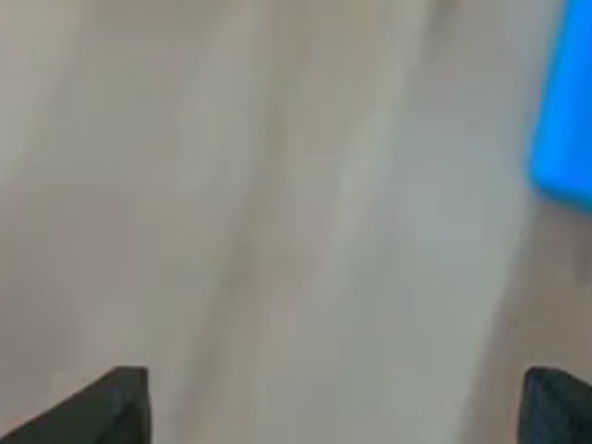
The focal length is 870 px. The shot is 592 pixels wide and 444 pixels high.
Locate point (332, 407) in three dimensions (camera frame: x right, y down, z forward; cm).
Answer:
(0.9, 4.8, 22.3)

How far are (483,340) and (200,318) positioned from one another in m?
0.07

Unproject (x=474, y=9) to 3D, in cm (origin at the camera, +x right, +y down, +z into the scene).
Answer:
(5.0, -6.0, 25.1)

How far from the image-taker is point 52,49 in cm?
23.7

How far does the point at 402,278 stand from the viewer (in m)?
0.23

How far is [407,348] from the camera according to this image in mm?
228

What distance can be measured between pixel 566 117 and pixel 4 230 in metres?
0.15

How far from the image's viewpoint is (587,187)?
229 mm

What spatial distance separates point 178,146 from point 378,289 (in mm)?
65

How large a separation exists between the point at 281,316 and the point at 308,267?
0.048 feet

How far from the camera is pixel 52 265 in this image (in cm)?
22.4

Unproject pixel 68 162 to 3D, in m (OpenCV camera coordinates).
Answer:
(-0.060, -0.016, 0.231)

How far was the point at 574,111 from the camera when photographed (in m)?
0.23

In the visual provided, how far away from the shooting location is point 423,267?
23.3cm

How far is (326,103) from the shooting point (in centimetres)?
24.1

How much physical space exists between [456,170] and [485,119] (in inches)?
0.68

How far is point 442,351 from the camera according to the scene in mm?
229
